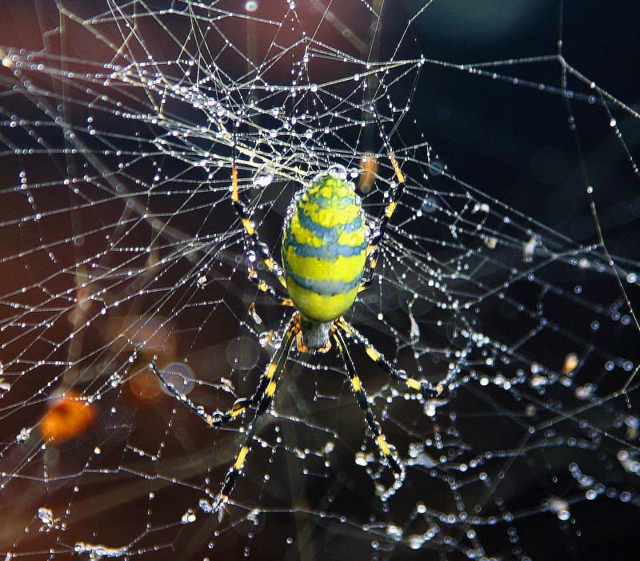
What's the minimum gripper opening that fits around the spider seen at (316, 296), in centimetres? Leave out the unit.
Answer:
3.2
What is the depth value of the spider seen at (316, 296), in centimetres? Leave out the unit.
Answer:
9.2
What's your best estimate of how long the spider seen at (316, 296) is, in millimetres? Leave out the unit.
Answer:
62
